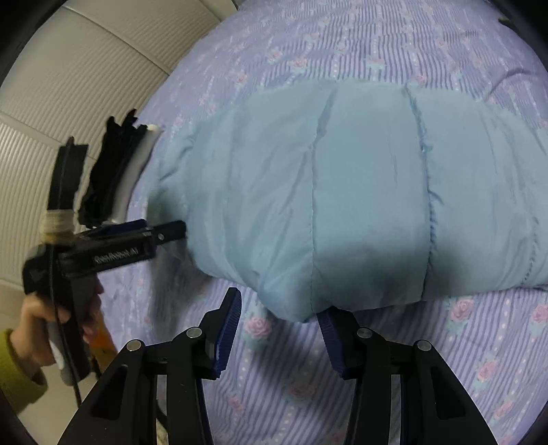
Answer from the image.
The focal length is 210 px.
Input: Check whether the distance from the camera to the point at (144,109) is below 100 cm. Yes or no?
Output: Yes.
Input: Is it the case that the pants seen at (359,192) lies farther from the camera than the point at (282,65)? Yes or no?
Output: No.
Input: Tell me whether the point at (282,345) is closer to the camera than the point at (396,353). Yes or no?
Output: No.
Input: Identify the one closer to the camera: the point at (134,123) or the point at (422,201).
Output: The point at (422,201).
